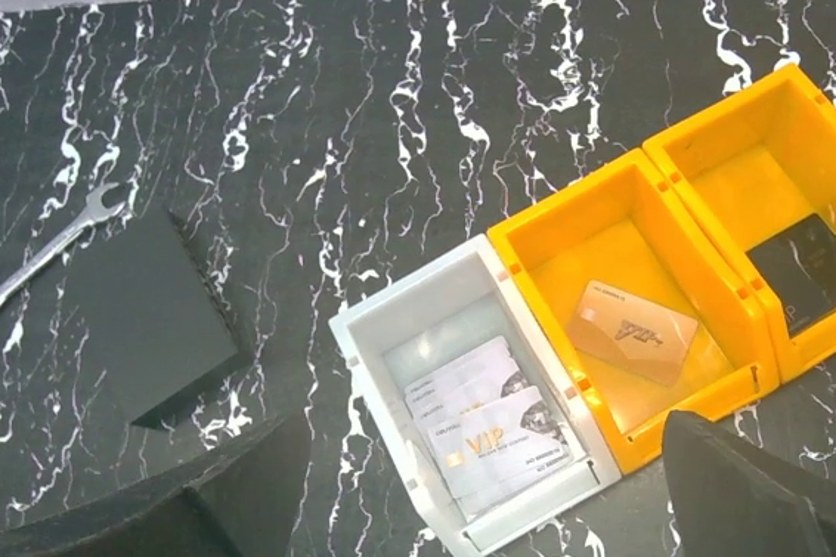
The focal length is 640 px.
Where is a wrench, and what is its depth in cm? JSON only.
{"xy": [98, 213], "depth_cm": 57.2}
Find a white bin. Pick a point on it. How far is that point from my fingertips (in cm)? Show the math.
Where the fingertips would meet: at (459, 418), depth ~ 14.9 cm
White bin: at (454, 305), depth ~ 47.8 cm
Ahead = object depth - fingertip depth = 47.8 - 14.9 = 32.9 cm
Right of the fingertips ~ -2.1 cm
Down from the fingertips ~ -4.5 cm
Total distance = sqrt(ahead**2 + right**2 + down**2) = sqrt(32.9**2 + (-2.1)**2 + (-4.5)**2) = 33.3 cm
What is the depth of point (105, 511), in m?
0.088
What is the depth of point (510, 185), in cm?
52.4
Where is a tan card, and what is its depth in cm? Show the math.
Pixel: (628, 331)
Edges: (576, 311), (686, 354)
Size in the image = sqrt((686 - 576)**2 + (354 - 311)**2) = 118 px
True size ~ 8.5 cm
Distance from the camera = focal length * true size / size in the image = 640 * 8.5 / 118 = 46.1 cm
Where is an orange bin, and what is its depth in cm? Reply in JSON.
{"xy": [767, 161], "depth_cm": 49.1}
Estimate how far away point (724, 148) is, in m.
0.471
